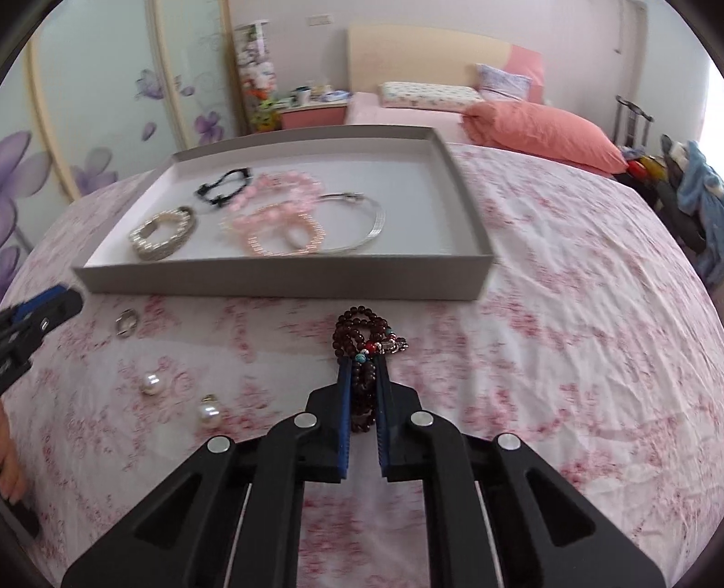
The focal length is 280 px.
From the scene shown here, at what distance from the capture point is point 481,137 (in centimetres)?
100.2

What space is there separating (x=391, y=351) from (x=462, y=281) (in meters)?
0.050

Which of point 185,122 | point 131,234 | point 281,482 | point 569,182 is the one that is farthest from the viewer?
point 185,122

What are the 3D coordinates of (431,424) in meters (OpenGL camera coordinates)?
(0.020, -0.038, -0.073)

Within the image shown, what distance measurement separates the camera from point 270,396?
0.396 feet

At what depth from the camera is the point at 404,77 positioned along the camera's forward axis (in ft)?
5.048

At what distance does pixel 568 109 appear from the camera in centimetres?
153.9

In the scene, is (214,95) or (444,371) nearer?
(444,371)

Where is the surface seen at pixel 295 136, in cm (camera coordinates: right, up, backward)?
(-7.3, 17.3, -26.8)

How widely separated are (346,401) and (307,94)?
2058 millimetres

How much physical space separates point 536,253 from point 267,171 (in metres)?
0.259

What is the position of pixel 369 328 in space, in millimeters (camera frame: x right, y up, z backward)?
(4, -17, -140)

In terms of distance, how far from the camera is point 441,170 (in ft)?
0.741

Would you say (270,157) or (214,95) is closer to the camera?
(270,157)

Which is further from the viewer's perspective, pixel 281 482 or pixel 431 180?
pixel 431 180

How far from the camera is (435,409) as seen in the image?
0.375 ft

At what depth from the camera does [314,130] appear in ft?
0.870

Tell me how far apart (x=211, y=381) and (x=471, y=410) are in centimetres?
12.7

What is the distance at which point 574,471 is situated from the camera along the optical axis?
0.276ft

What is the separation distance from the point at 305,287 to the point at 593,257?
224mm

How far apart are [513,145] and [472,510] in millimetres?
1123

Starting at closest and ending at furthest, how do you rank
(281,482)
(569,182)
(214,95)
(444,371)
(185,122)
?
(281,482), (444,371), (569,182), (185,122), (214,95)

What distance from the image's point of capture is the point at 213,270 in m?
0.137
